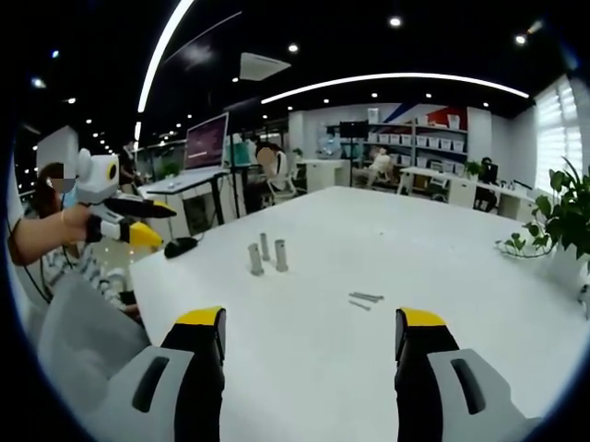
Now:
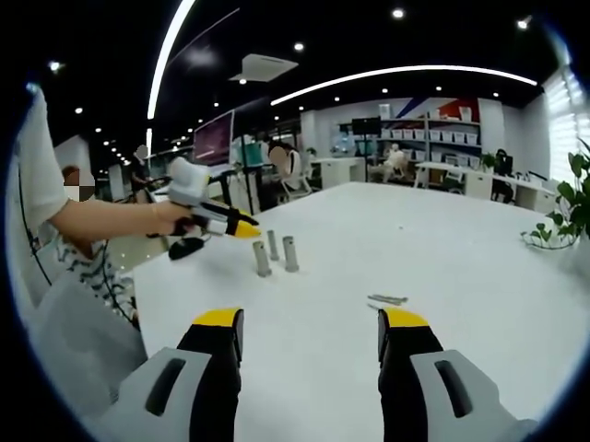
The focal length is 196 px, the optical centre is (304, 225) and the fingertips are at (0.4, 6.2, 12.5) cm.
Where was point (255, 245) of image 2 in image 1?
[251, 247]
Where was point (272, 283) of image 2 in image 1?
[264, 282]
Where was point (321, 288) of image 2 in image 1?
[309, 287]
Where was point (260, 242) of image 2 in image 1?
[255, 245]
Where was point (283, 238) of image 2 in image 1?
[275, 241]
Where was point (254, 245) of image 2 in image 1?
[250, 247]
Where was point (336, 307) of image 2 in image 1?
[323, 303]
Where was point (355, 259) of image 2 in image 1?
[340, 261]
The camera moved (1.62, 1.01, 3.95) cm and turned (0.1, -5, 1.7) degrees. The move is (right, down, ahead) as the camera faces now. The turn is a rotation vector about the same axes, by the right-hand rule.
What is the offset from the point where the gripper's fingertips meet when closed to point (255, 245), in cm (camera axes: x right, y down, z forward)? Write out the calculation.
Same point in image 1: (251, 247)
Lens distortion: too large to triangulate
Depth by eye: about 33.0 cm
Right of the camera: about -8.5 cm
Down from the camera: about 3.5 cm
Offset = (right, down, depth) - fingertips = (-8.5, 3.5, 33.0) - (0.4, 6.2, 12.5) = (-8.9, -2.7, 20.5) cm
Would the fingertips close on that exact spot? no
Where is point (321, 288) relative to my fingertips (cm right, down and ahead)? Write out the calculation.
Same point in image 1: (309, 287)
Lens distortion: small
Corrected for the turn = (309, 287) rotated by (-0.1, 5, -1.7) degrees = (328, 287)
Shift in x = 328 - 321 = 7 px, too small to triangulate
Depth by eye: about 30.3 cm
Right of the camera: about 2.6 cm
Down from the camera: about 10.3 cm
Offset = (right, down, depth) - fingertips = (2.6, 10.3, 30.3) - (0.4, 6.2, 12.5) = (2.2, 4.1, 17.8) cm
Would the fingertips close on that exact spot? no
